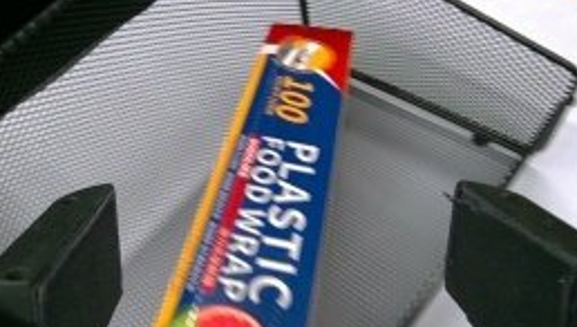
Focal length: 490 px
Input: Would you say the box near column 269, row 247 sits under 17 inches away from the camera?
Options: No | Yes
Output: Yes
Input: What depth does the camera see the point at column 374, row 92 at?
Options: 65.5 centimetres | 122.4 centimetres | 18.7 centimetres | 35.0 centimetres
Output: 35.0 centimetres
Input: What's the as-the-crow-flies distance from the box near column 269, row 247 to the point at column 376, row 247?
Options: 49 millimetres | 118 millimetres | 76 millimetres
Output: 118 millimetres
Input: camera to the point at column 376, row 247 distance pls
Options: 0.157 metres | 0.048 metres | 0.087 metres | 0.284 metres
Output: 0.284 metres
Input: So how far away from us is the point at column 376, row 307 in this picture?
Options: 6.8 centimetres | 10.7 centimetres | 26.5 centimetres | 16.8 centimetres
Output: 26.5 centimetres
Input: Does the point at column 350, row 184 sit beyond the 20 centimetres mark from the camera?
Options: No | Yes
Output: Yes
